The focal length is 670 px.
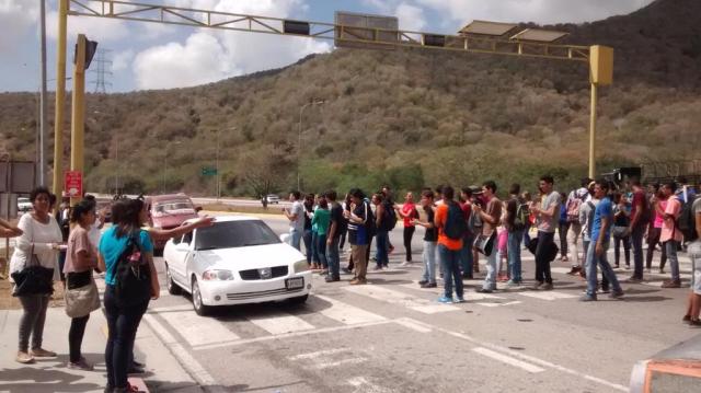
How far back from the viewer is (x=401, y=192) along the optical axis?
59.3 meters

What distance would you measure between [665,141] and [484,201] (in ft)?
207

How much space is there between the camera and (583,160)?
5944cm

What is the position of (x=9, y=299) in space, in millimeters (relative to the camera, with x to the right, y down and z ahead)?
(-5503, 1661, 10727)

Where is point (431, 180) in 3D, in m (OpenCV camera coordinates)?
(7.12, -1.45, 58.84)

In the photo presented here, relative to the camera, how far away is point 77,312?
633 cm

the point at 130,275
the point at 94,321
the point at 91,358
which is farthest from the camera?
the point at 94,321

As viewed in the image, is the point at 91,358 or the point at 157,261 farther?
the point at 157,261

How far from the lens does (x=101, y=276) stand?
1374 cm

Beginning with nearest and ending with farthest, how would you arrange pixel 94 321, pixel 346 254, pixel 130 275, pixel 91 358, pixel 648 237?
pixel 130 275
pixel 91 358
pixel 94 321
pixel 648 237
pixel 346 254

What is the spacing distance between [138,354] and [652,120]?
8186 cm

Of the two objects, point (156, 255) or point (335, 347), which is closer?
point (335, 347)

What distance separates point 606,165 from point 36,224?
166 ft

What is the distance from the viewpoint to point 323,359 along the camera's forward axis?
277 inches

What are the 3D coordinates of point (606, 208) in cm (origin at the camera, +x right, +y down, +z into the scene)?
(375, 18, 976)

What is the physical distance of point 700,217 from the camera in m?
7.67

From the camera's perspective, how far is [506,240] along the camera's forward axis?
41.1 ft

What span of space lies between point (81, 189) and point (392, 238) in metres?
11.6

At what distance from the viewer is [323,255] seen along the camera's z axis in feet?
45.7

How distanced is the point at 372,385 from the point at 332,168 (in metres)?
67.6

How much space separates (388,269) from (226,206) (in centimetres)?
4102

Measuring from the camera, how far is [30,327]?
674 cm

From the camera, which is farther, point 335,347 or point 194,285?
point 194,285
